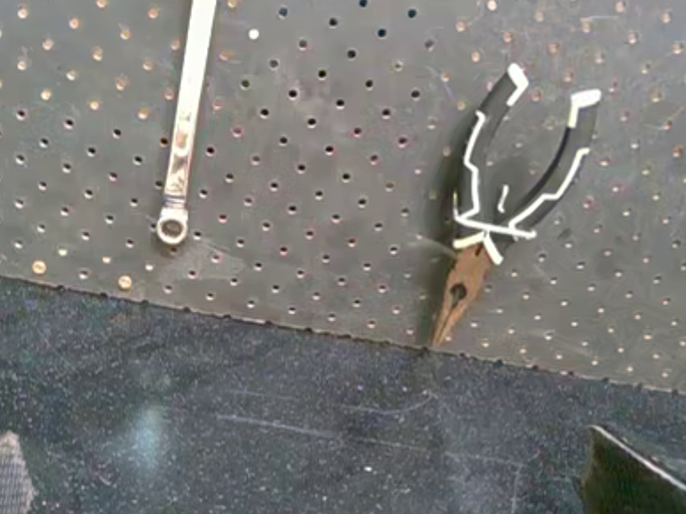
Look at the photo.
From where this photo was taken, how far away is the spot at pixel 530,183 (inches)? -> 13.4 in or so.
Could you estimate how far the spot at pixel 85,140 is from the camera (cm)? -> I'd say 30.3 cm.
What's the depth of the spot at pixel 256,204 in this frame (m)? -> Estimated at 0.328 m.
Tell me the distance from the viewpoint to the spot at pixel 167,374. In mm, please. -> 304 mm from the camera.
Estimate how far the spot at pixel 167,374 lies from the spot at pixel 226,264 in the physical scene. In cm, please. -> Around 7.5 cm.
